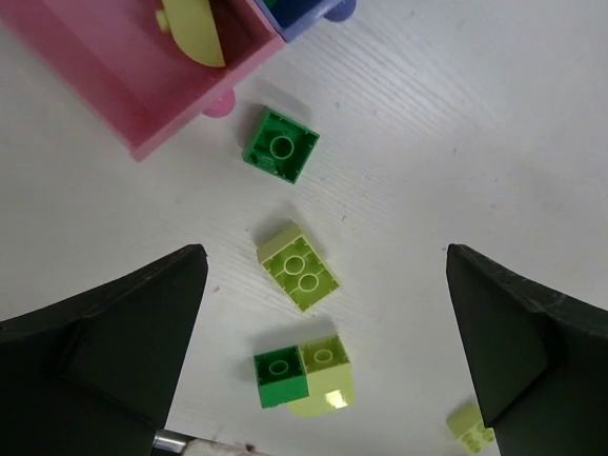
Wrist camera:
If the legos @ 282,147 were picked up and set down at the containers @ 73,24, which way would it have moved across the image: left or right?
left
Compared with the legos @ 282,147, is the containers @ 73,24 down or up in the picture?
up
